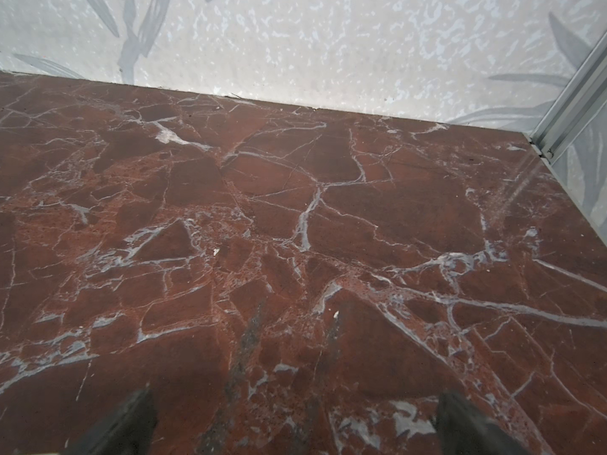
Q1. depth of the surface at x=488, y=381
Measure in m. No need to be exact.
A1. 0.18m

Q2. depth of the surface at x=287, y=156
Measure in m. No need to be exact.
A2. 0.31m

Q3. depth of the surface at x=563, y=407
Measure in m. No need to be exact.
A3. 0.18m

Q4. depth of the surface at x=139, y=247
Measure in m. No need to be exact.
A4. 0.22m

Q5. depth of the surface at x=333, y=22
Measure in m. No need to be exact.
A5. 0.36m

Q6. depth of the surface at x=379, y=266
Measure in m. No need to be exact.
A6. 0.23m

